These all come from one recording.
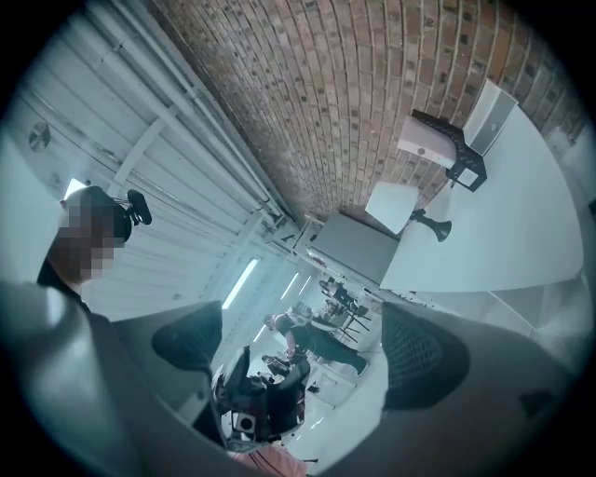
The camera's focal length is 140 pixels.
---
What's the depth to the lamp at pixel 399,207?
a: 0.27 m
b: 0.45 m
b

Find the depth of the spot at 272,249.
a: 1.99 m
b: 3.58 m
b

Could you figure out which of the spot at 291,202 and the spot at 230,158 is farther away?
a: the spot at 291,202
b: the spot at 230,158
a

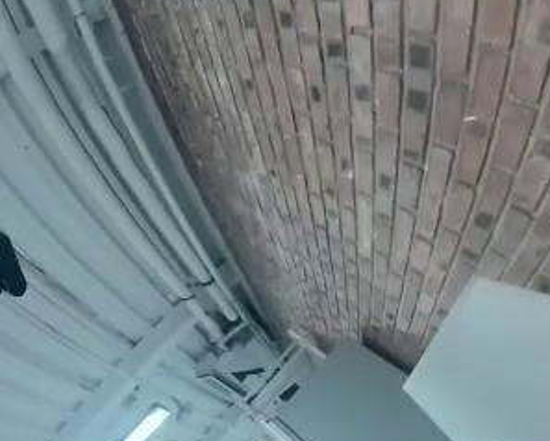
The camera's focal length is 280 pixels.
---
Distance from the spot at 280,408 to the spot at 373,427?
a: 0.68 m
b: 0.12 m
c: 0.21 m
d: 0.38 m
d

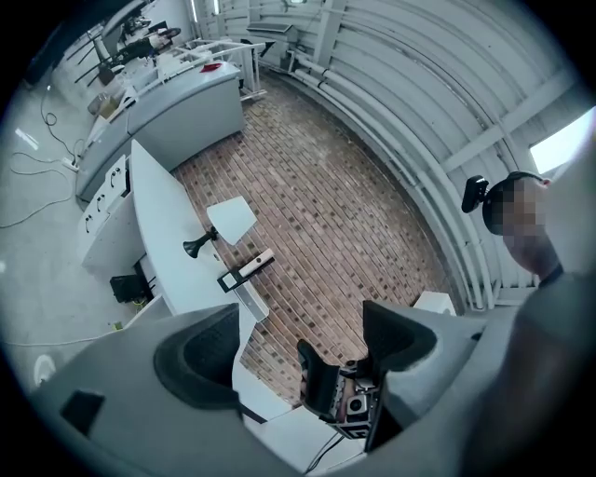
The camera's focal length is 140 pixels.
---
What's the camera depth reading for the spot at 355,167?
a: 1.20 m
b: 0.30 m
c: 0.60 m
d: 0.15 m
a

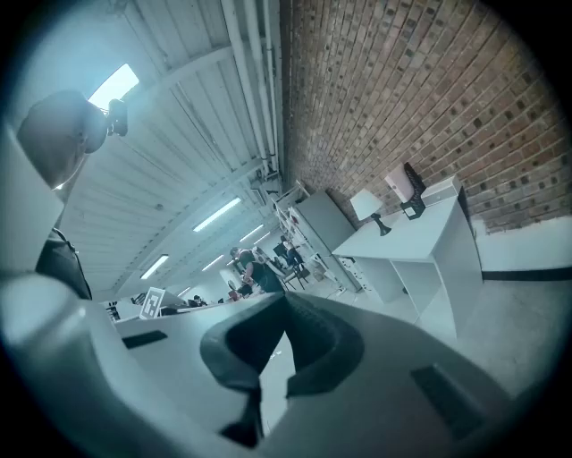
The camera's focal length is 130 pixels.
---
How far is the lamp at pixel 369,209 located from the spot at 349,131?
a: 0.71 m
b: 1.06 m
a

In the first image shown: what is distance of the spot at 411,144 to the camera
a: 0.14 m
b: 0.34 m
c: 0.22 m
b

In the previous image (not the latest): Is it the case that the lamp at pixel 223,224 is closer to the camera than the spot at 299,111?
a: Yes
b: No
a

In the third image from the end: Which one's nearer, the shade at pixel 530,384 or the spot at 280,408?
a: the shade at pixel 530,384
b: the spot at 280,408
a

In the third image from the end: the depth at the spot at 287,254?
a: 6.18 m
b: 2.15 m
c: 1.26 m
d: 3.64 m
c

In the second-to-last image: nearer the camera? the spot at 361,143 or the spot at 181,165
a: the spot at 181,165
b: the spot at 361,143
a

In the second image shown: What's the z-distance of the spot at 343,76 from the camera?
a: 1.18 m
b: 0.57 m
b

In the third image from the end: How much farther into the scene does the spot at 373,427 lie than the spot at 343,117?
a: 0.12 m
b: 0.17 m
b

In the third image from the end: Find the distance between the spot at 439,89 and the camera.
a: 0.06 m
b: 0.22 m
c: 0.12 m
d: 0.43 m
d

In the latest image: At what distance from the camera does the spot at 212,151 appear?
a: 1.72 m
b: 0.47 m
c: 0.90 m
a

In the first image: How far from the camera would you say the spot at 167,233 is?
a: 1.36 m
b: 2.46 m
a

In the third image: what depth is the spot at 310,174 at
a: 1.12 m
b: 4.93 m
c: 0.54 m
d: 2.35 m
a

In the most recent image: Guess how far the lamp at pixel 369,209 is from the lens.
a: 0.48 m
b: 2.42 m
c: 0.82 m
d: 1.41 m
c

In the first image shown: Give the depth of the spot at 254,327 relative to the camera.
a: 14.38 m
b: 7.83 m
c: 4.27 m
c

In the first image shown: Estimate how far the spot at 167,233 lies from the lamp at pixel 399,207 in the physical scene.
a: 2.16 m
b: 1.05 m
a

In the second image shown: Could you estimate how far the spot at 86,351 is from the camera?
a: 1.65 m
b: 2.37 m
a

